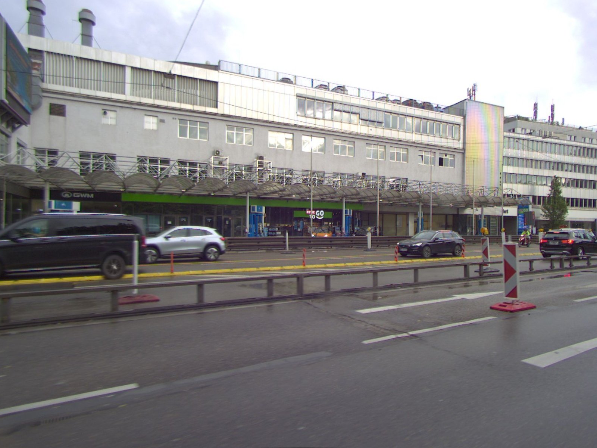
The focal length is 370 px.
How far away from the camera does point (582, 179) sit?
71704mm

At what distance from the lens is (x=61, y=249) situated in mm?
11254

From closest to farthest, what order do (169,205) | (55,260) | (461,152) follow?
(55,260) < (169,205) < (461,152)

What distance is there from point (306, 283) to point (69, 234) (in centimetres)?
743

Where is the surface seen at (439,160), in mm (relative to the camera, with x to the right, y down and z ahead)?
(23325, -10069, 60379)

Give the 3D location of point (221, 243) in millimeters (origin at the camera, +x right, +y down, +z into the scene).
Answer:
(-3705, 883, 17647)

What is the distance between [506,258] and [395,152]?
47.7 metres

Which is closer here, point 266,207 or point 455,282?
point 455,282

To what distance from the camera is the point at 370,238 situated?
3009 cm

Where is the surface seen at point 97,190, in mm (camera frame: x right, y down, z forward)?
(-18074, -2874, 33289)

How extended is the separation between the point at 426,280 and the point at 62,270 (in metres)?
11.4

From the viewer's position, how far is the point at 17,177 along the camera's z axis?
25.4 m

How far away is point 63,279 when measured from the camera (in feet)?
34.4

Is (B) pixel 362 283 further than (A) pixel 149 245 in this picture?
No

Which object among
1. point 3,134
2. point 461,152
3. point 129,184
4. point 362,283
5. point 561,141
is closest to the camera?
point 362,283

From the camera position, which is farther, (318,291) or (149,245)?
(149,245)

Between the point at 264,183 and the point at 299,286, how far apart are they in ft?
83.2

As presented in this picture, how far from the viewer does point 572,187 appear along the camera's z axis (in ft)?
225

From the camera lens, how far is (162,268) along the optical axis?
13073 mm

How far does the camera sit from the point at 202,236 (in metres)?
17.1

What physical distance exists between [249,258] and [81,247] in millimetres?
7440

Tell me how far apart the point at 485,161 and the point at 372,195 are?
2662cm

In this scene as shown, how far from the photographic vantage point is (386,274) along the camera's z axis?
11.9m
